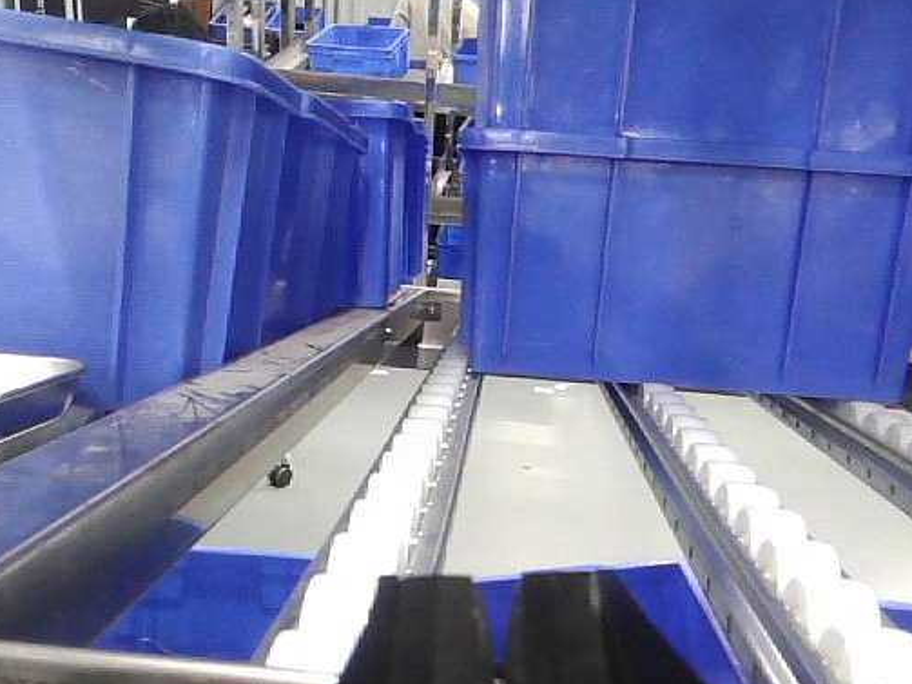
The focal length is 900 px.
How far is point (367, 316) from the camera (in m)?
0.839
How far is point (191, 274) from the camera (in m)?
0.423
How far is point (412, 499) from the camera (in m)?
0.362
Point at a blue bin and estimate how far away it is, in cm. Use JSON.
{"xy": [97, 169], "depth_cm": 40.2}
